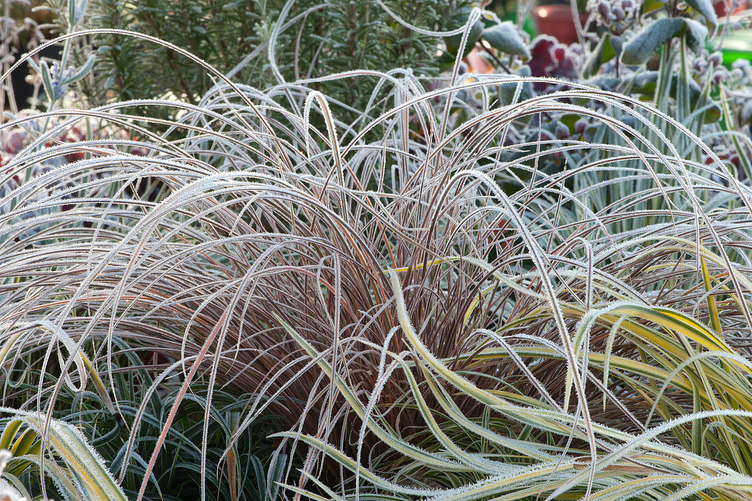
- Given pixel (561,61) and pixel (433,326), return the one closer to the camera.
- pixel (433,326)
- What distance separates the lamb's ear leaf located at (651,40) from the camera? Measure in cm. Roughly is fine.
- 85 cm
- In this image, is pixel (416,12) over 180 cm away from the camera?
- no
- Give me the range from the camera to pixel (428,326). Measure in cm. Roughly is fine.
- 70 cm
